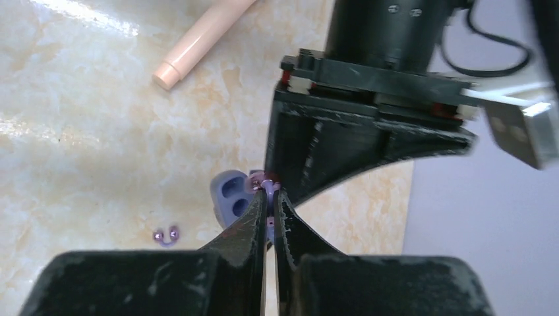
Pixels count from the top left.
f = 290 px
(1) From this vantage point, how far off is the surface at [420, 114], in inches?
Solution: 5.4 in.
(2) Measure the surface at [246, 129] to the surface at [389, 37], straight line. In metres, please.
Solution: 0.299 m.
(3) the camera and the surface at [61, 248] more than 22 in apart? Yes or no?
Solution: No.
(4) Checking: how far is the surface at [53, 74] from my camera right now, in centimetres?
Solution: 28.9 cm.
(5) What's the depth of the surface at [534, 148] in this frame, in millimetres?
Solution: 145 mm.
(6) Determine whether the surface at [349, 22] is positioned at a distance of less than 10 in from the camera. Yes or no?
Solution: Yes.
